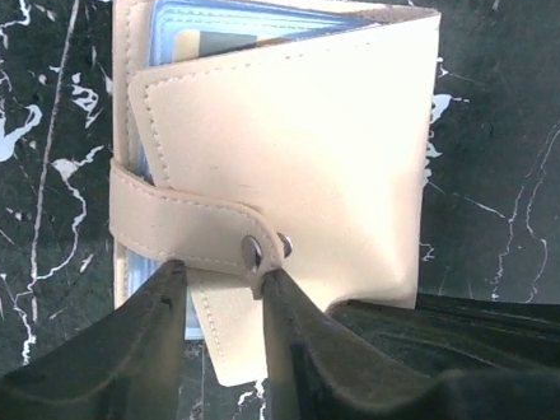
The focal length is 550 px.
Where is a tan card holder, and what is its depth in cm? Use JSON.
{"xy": [299, 116], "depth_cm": 12.9}
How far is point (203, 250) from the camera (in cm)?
14.3
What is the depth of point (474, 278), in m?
0.186
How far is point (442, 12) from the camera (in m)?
0.138
